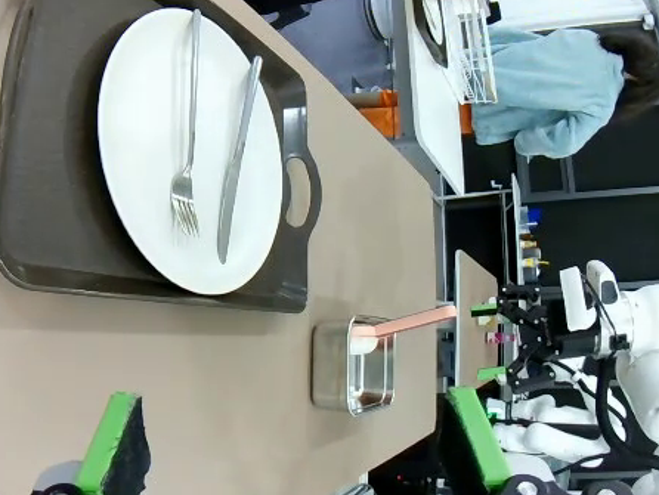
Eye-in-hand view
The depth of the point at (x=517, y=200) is 186.0 in.
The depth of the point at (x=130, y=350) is 15.3 in.
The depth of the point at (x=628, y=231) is 164.5 in.
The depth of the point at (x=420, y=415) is 43.1 in.
